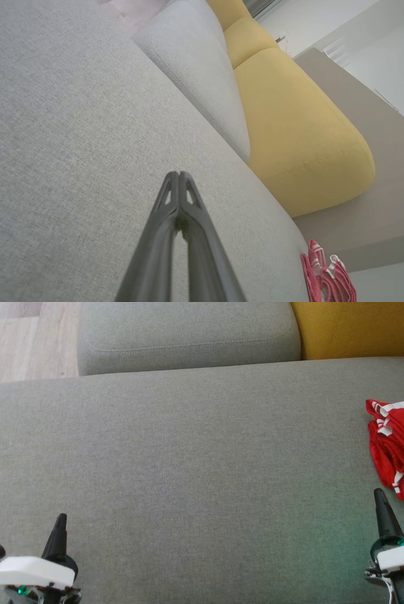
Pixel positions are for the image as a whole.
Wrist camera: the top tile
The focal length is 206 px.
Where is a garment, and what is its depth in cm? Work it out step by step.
Location: (322, 274)
Edge pixels: (305, 277), (344, 268)
Size in the image = √((344 - 305)² + (277 - 268)²) = 40 px
Physical size ≈ 8.4 cm
Depth = focal length · physical size / size in the image = 206 · 8.4 / 40 = 43.3 cm
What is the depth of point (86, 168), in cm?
17.5
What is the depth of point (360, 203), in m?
0.757
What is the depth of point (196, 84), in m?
0.615
